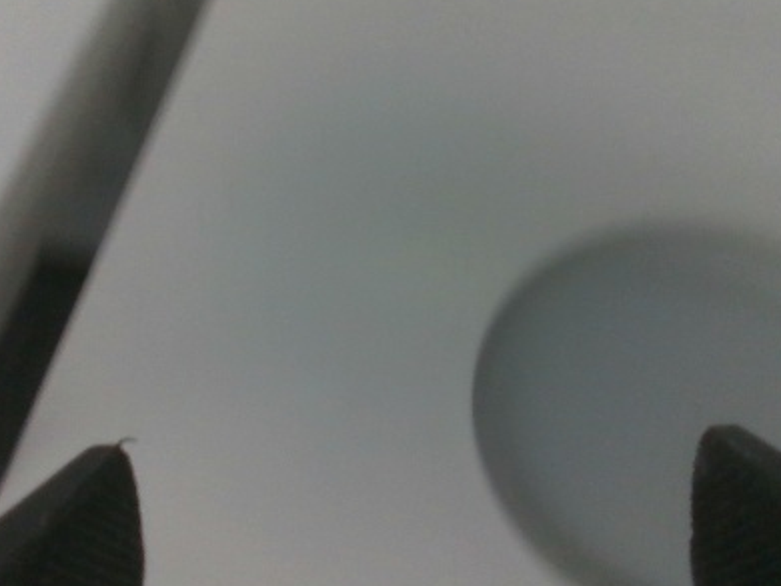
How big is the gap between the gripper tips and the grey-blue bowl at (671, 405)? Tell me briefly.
About 0.283 m.

